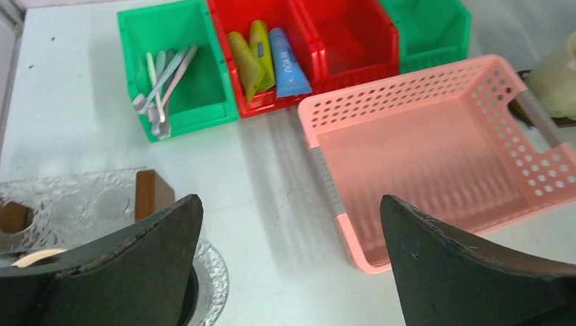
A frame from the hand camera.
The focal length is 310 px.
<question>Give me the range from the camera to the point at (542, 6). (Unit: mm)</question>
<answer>It's roughly 580 millimetres from the lens.</answer>
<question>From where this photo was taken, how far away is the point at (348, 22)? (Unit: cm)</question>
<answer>Looks like 53.1 centimetres.</answer>
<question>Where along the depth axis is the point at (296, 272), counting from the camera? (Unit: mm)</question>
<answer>It's 371 millimetres away.</answer>
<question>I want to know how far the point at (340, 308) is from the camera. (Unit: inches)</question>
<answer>Its depth is about 14.0 inches.</answer>
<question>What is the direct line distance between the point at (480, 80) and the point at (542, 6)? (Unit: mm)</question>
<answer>They're about 305 millimetres apart.</answer>
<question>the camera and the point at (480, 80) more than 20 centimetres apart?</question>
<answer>yep</answer>
